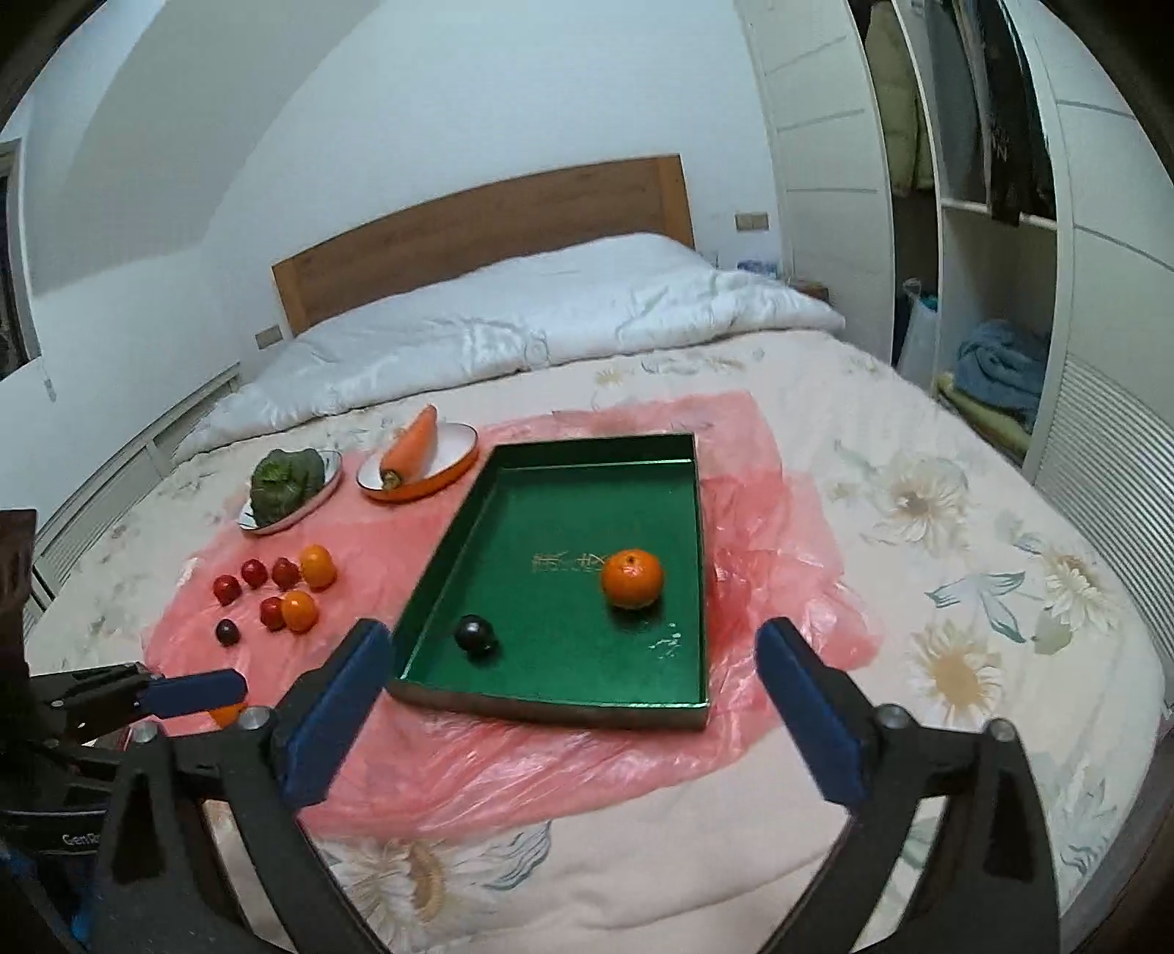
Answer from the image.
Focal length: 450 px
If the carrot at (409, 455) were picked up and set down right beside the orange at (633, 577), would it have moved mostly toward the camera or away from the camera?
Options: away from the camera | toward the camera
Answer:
toward the camera
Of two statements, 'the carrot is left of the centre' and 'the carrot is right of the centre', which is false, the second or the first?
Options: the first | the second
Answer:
the second
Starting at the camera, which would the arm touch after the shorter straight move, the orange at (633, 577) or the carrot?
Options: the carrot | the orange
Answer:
the orange
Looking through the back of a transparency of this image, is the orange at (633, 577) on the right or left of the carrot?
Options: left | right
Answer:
left
